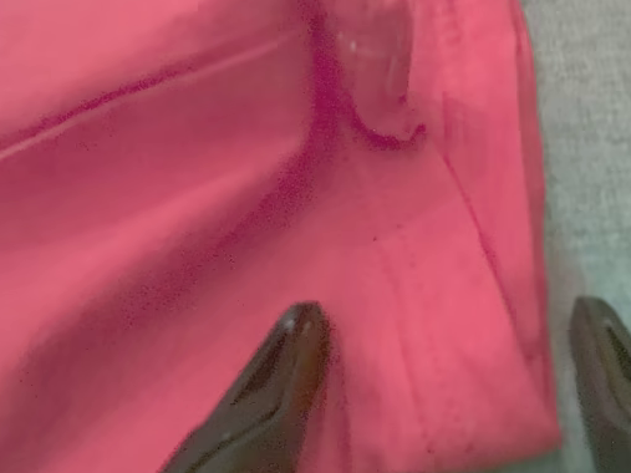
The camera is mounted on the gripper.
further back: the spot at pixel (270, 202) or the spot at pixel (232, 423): The spot at pixel (270, 202)
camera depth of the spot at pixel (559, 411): 86 millimeters
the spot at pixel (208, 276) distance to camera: 112 millimeters
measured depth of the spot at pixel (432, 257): 100 millimeters
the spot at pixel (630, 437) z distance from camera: 71 millimeters
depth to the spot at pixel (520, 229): 98 millimeters
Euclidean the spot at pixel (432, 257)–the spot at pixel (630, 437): 42 millimeters
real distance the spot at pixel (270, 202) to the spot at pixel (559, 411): 61 millimeters
